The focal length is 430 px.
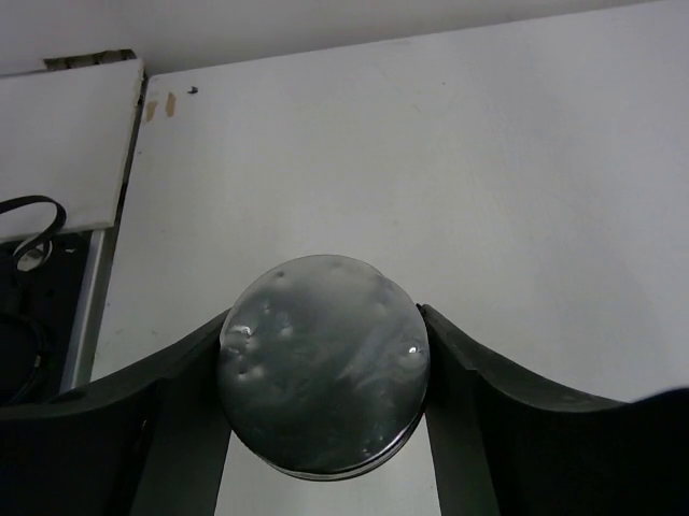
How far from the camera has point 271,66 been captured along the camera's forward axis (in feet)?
1.29

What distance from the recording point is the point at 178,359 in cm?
9.6

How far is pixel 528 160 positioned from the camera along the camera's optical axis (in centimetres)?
30.9

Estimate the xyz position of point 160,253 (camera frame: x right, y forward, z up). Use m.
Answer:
(-0.136, 0.310, 0.006)

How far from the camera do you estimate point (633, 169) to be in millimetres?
296

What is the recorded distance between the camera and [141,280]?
30.1 centimetres

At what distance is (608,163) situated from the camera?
0.30 metres

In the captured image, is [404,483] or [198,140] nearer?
[404,483]

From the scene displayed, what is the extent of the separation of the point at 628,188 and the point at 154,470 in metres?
0.32

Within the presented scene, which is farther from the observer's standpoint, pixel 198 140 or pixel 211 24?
pixel 211 24

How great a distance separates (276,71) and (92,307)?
25.4 cm

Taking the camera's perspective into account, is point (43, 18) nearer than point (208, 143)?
No

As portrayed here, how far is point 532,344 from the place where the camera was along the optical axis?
248 millimetres

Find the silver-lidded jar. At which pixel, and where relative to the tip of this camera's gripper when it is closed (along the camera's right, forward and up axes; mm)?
(323, 371), offset (0, -46, -7)

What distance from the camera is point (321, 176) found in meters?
0.33

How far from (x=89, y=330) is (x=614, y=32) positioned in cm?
47.7

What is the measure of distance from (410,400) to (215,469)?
57 millimetres

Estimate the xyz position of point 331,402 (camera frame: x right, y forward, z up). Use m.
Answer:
(-0.004, 0.100, -0.033)
